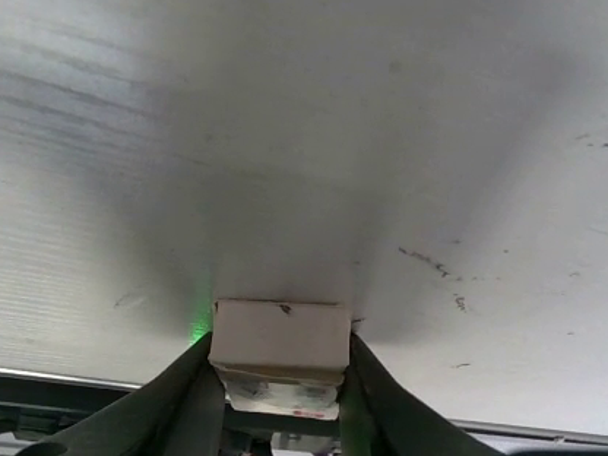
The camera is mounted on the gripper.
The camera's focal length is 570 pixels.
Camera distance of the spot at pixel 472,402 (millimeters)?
223
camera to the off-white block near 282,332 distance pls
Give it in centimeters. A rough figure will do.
12
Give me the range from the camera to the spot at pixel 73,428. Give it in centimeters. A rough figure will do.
8
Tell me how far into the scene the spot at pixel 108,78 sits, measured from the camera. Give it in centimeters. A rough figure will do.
6
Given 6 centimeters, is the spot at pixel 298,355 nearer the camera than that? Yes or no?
no
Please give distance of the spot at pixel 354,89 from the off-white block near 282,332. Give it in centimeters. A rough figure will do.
7
